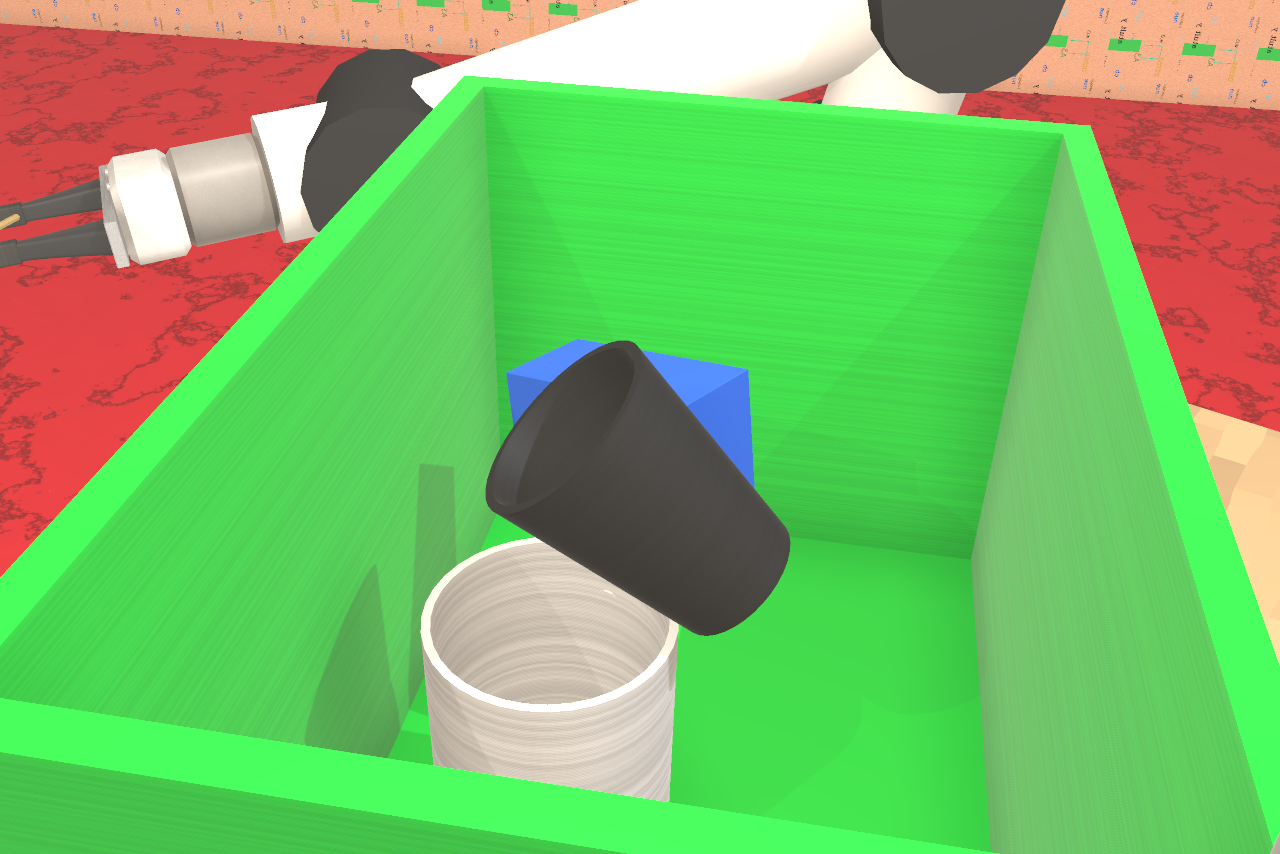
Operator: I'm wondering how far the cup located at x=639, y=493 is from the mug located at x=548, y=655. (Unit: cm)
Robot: 13.8
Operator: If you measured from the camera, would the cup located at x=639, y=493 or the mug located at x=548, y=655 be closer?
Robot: cup
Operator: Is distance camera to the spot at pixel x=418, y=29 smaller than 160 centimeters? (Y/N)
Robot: N
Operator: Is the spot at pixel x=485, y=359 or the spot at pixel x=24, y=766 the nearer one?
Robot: spot at pixel x=24, y=766
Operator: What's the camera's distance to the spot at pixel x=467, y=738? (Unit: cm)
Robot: 39.2
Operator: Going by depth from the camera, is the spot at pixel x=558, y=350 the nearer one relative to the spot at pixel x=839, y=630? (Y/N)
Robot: Y
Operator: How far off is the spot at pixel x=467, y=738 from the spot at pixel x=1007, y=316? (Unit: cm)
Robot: 29.9
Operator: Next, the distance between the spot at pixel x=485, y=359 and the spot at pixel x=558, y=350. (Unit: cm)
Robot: 10.7
